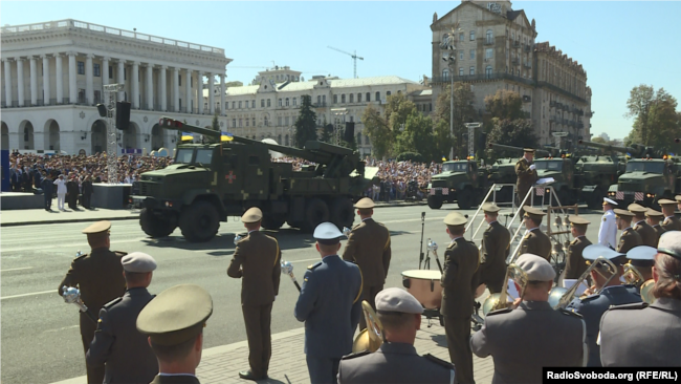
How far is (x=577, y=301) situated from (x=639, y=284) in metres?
0.79

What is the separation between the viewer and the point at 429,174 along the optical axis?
46.2 m

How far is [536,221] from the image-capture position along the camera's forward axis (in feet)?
30.0

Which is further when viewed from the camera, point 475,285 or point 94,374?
point 475,285

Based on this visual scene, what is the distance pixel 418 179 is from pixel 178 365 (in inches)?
1614

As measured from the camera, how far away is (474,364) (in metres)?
7.70

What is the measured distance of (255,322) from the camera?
7133 mm

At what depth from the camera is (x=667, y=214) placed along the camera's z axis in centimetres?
1123

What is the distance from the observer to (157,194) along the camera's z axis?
18.1 meters

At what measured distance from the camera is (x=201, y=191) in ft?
61.1

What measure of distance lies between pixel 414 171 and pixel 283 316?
3632 cm

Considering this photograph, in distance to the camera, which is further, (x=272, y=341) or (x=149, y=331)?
(x=272, y=341)

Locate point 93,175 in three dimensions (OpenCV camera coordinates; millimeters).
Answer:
(-13443, -885, 36000)

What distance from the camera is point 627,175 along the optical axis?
2966 centimetres

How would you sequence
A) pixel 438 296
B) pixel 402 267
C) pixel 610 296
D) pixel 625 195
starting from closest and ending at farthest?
pixel 610 296
pixel 438 296
pixel 402 267
pixel 625 195

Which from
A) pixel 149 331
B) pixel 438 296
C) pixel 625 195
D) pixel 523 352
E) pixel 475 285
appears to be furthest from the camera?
pixel 625 195

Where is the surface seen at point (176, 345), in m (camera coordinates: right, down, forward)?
(-0.76, 0.71, 3.05)

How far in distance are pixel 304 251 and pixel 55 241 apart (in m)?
7.11

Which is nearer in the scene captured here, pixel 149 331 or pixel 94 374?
pixel 149 331

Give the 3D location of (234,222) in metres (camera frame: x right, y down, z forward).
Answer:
(-4.14, 1.20, 25.73)

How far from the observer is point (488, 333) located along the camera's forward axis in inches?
159

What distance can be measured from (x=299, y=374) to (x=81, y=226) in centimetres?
1827

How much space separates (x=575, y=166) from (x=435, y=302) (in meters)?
27.5
